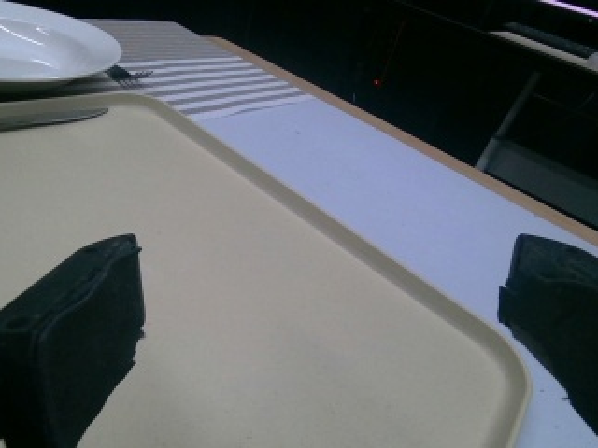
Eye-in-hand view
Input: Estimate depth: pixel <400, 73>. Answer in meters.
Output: 1.803 meters.
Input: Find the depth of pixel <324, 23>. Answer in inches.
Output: 66.0 inches.
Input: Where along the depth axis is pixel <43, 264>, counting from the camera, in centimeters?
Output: 20.3 centimeters.
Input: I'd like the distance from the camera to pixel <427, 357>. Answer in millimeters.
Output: 223 millimeters.
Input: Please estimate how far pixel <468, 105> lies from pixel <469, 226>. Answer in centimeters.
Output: 147.7 centimeters.
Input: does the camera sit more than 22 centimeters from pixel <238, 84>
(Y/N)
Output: Y.
